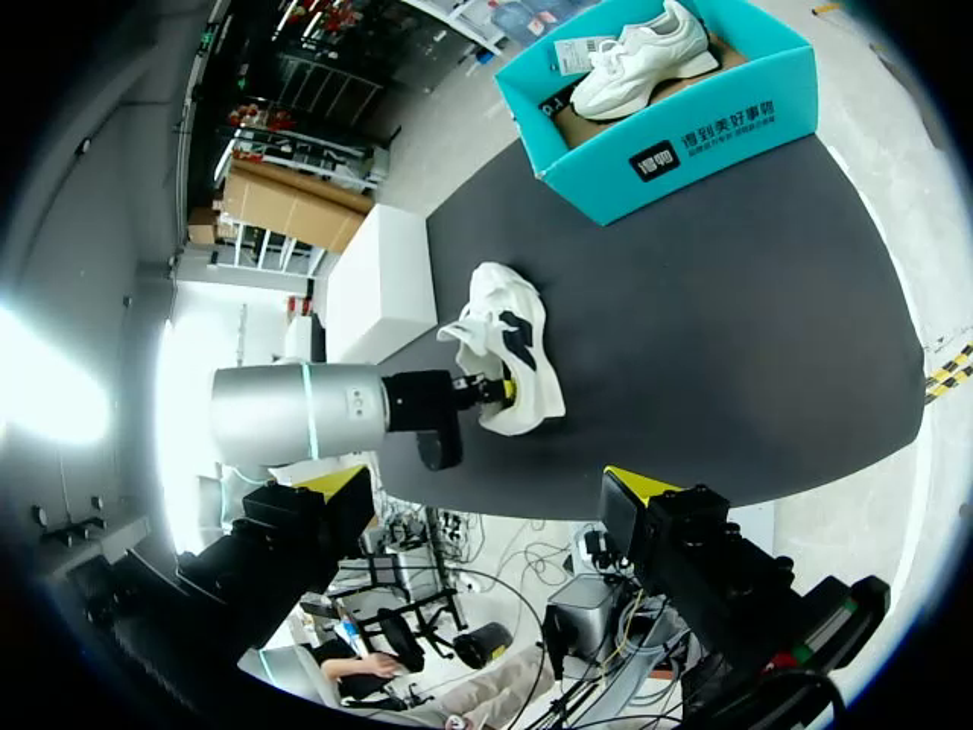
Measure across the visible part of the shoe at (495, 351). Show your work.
Actual size ≈ 13.5 cm
Edge pixels: (461, 367), (542, 330)
Size in pixels = √((542 − 461)² + (367 − 330)²) = 89 px
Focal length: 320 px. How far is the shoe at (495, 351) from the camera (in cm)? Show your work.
Depth = focal length × actual size / size in pixels = 320 × 13.5 / 89 = 48.5 cm
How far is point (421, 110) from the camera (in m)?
2.593
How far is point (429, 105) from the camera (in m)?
2.485
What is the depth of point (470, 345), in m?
0.448
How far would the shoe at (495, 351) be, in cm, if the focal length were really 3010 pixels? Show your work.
Depth = focal length × actual size / size in pixels = 3010 × 13.5 / 89 = 456.6 cm
